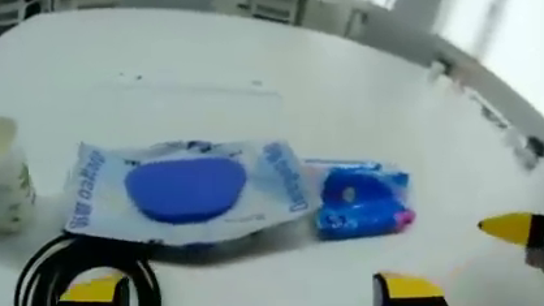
Printed on a clear overhead transparency and flipped over, which side of the paper cup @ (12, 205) would the blue lid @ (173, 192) show up on, left or right? Format: JSON -> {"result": "left"}
If this photo were printed mirror-reversed across a two-page spread, which page would the blue lid be on, left or right? Format: JSON -> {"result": "right"}
Drag the paper cup horizontally toward the nearest side edge of the frame. Which of its sides is at the front, right or left? Format: JSON -> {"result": "left"}
